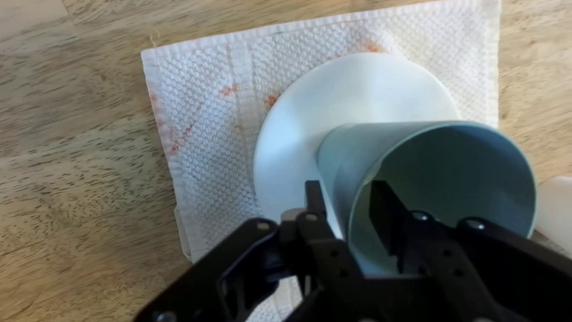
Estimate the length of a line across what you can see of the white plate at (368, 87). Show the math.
Physical span ≈ 15.5 cm
Edges: (253, 170), (426, 70)
Span in pixels = √((426 - 253)² + (170 - 70)²) = 200 px
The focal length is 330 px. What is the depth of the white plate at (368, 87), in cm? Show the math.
Distance from the camera = focal length · physical span / span in pixels = 330 · 15.5 / 200 = 25.6 cm
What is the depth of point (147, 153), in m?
0.253
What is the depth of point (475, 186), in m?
0.178
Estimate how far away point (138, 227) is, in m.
0.266
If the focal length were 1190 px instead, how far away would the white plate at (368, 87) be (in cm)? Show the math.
Distance from the camera = focal length · physical span / span in pixels = 1190 · 15.5 / 200 = 92.2 cm
